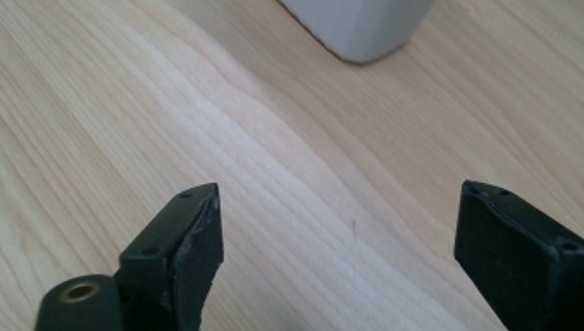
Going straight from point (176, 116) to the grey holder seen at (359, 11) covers 104 millimetres.
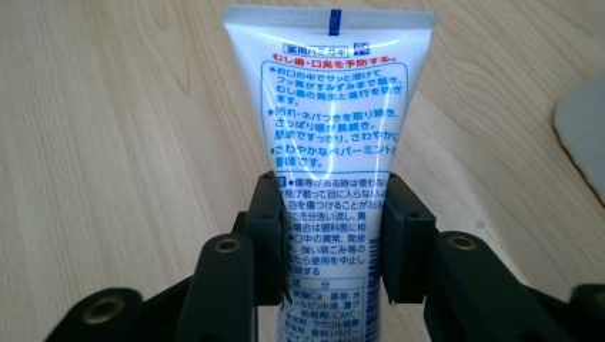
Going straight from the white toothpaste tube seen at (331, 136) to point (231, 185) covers 96 millimetres.
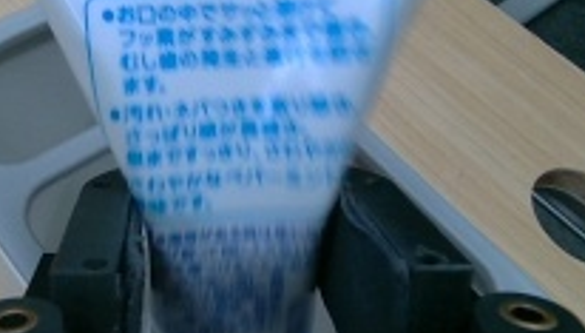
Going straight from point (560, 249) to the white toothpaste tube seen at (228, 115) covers 246 millimetres.
